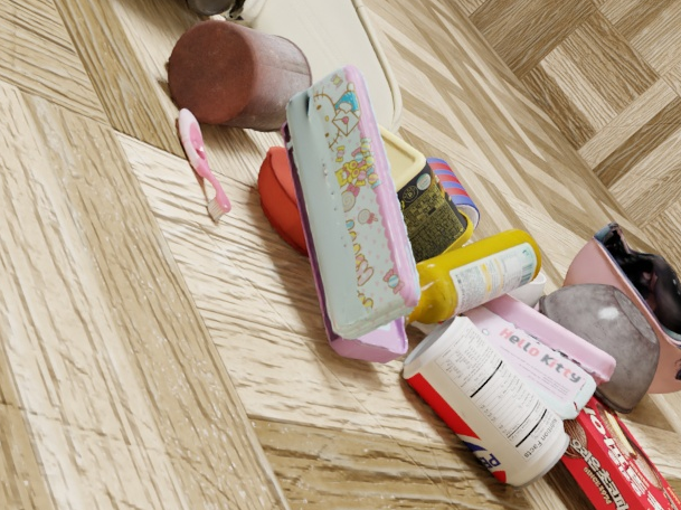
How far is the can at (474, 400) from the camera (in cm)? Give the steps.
Opposite edges: (425, 337), (549, 470)
Real size: about 14.6 cm
Apparent size = sqrt((549 - 425)^2 + (470 - 337)^2) = 182 px
Focal length: about 1030 px
Depth = focal length * real size / apparent size = 1030 * 14.6 / 182 = 82.6 cm
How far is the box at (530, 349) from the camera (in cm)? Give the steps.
Opposite edges: (474, 308), (585, 406)
Real size: about 13.4 cm
Apparent size = sqrt((585 - 474)^2 + (406 - 308)^2) = 148 px
Depth = focal length * real size / apparent size = 1030 * 13.4 / 148 = 93.3 cm
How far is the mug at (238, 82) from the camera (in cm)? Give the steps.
Opposite edges: (167, 75), (311, 75)
Real size: about 12.6 cm
Apparent size = 311 - 167 = 144 px
Depth = focal length * real size / apparent size = 1030 * 12.6 / 144 = 90.1 cm
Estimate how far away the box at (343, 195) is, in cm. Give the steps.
Opposite edges: (322, 78), (386, 363)
Real size: about 22.2 cm
Apparent size = sqrt((386 - 322)^2 + (363 - 78)^2) = 292 px
Depth = focal length * real size / apparent size = 1030 * 22.2 / 292 = 78.3 cm
